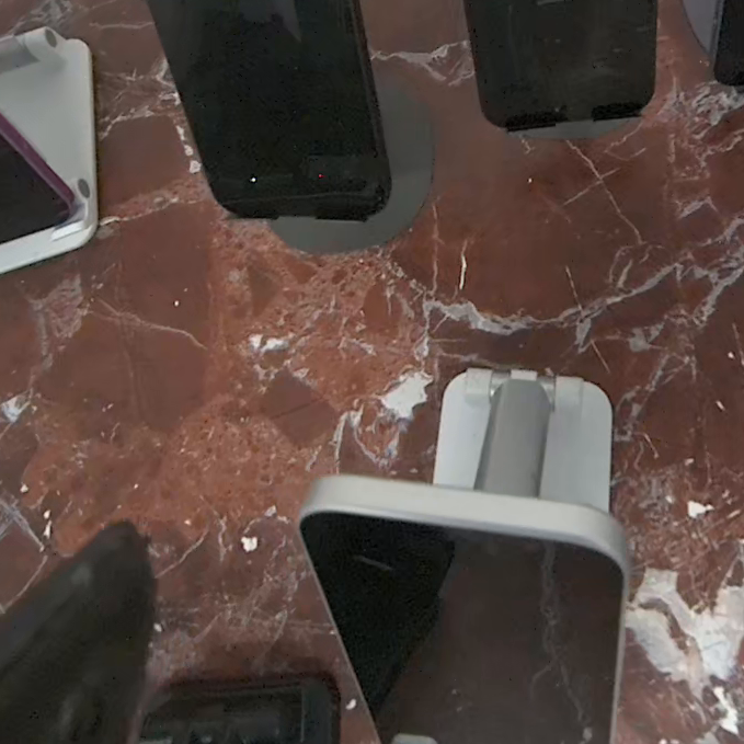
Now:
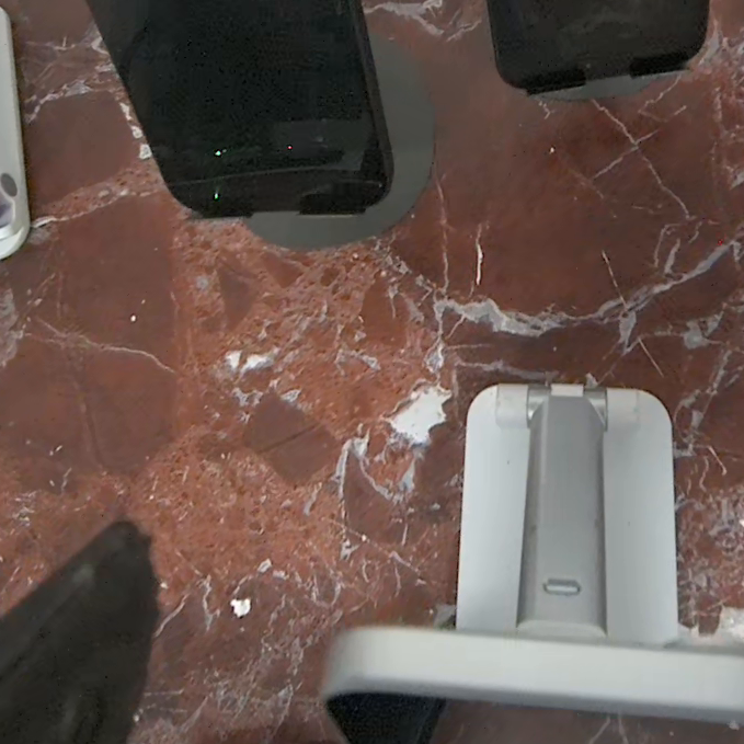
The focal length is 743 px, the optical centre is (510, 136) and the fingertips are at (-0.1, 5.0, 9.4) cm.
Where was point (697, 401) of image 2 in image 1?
[637, 395]
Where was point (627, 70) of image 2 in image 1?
[590, 115]
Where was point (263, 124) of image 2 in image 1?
[299, 154]
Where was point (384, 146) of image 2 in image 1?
[384, 167]
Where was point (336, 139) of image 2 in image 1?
[361, 172]
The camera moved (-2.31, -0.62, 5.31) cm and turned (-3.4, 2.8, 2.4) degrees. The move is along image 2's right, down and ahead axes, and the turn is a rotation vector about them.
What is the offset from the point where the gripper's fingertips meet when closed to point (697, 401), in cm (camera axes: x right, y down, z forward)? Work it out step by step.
Same point in image 1: (637, 395)
Lens distortion: small
Without the rotation = (637, 395) rotated by (3.4, -2.8, -2.4) degrees = (607, 340)
Shift in x = 607 - 697 = -90 px
Pixels from centre = 607 - 510 = 97 px
Depth = (focal length * move right - pixels from centre * move ahead) / shift = (743 * (-2.31) - 97 * 5.31) / (-90) = (-1716.33 - 515.07) / (-90) = -2231.4 / (-90) = 24.8 cm
Right of the camera ~ 6.3 cm
Down from the camera ~ 8.3 cm
From the fingertips = (right, down, depth) - fingertips = (6.3, 8.3, 24.8) - (-0.1, 5.0, 9.4) = (6.4, 3.3, 15.4) cm
Between the fingers? no
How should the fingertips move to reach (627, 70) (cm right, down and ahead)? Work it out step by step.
Same point in image 1: (590, 115)
Lens distortion: small
Without the rotation = (590, 115) rotated by (3.4, -2.8, -2.4) degrees = (552, 68)
Shift in x = 552 - 627 = -75 px
Pixels from centre = 552 - 510 = 42 px
Depth = (focal length * move right - pixels from centre * move ahead) / shift = (743 * (-2.31) - 42 * 5.31) / (-75) = (-1716.33 - 223.02) / (-75) = -1939.35 / (-75) = 25.9 cm
Right of the camera ~ 4.1 cm
Down from the camera ~ -2.1 cm
From the fingertips = (right, down, depth) - fingertips = (4.1, -2.1, 25.9) - (-0.1, 5.0, 9.4) = (4.2, -7.1, 16.5) cm
Between the fingers? no
